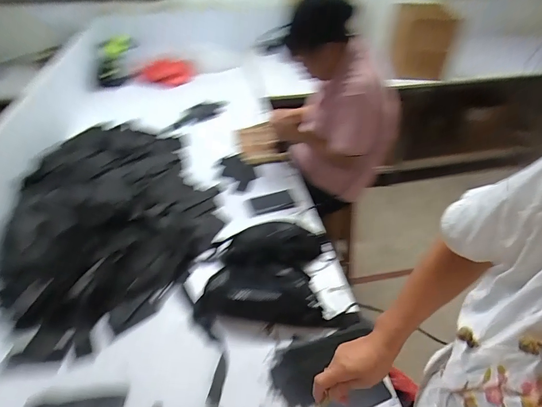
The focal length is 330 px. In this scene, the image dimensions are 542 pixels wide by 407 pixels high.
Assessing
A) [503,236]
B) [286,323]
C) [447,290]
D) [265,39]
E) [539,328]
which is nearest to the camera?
[539,328]

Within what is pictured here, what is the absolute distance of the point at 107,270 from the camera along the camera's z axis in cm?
78.5

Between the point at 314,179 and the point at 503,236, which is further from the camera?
the point at 314,179

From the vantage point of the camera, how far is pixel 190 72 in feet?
5.926

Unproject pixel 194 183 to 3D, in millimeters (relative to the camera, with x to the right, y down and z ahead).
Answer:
(-272, -71, 1185)

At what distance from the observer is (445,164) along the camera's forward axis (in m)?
2.530

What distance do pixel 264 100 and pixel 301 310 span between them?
4.355ft

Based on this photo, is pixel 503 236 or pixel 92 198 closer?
pixel 503 236

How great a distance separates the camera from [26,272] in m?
0.807

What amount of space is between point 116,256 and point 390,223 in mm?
1778

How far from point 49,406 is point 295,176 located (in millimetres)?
923

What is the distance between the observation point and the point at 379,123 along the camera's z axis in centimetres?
116.2

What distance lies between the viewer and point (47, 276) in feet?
2.652

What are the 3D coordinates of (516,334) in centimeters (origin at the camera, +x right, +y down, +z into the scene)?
(17.9, 9.5, 24.1)

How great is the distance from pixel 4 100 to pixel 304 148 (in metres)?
1.554

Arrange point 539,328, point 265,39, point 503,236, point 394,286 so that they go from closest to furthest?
point 539,328
point 503,236
point 265,39
point 394,286

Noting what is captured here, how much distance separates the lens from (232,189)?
116.2 cm

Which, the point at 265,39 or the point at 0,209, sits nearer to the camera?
the point at 0,209

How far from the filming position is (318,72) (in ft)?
3.928

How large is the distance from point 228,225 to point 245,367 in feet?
1.444

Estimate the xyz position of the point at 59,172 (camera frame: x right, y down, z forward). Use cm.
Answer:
(-69.0, -10.0, 108.0)

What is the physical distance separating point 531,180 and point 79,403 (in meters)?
0.782

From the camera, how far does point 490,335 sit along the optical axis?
0.860 ft
